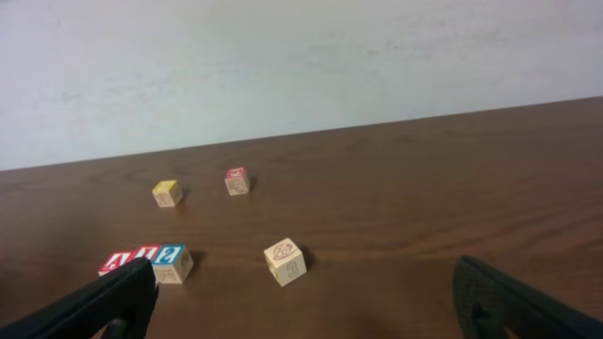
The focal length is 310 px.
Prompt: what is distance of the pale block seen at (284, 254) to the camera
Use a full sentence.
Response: The camera is 303 mm from the pale block seen at (284, 254).

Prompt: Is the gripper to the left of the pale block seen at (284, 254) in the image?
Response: No.

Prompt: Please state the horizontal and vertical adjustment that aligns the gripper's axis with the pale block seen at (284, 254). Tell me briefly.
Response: It's 16 mm to the left and 132 mm down.

